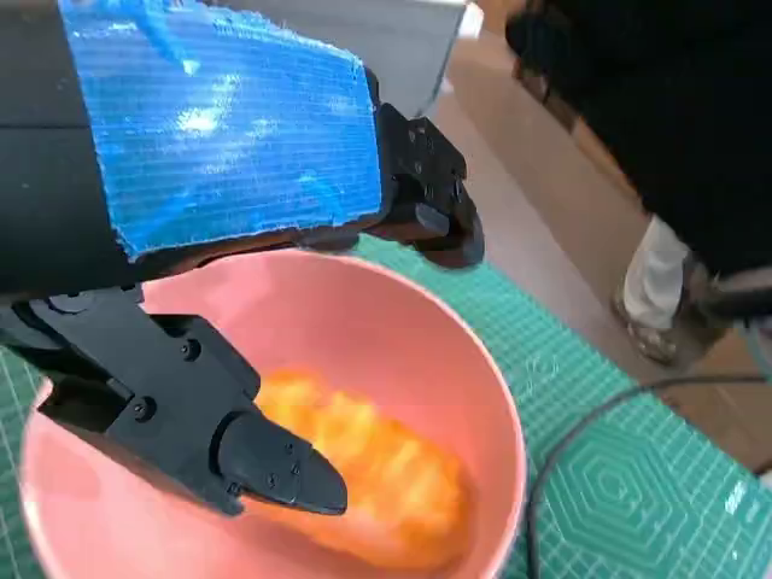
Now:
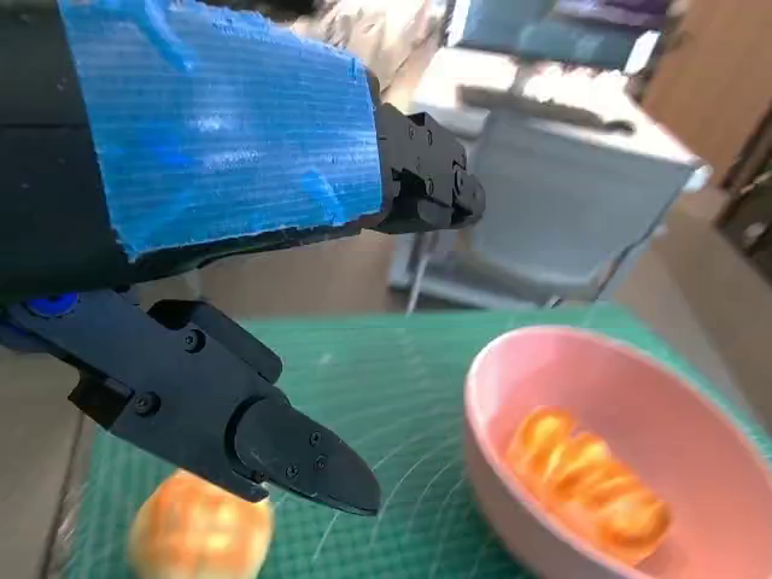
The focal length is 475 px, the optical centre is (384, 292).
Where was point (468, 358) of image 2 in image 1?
hidden
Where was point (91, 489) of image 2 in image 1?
out of view
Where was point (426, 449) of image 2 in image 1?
hidden
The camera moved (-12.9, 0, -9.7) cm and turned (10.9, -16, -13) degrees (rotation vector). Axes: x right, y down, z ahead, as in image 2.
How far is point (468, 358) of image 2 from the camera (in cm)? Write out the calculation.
Match in image 1: hidden, so can't triangulate
Depth ≈ 46.0 cm
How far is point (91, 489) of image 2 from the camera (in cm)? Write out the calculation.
Match in image 1: out of view, so can't triangulate
Depth ≈ 28.9 cm
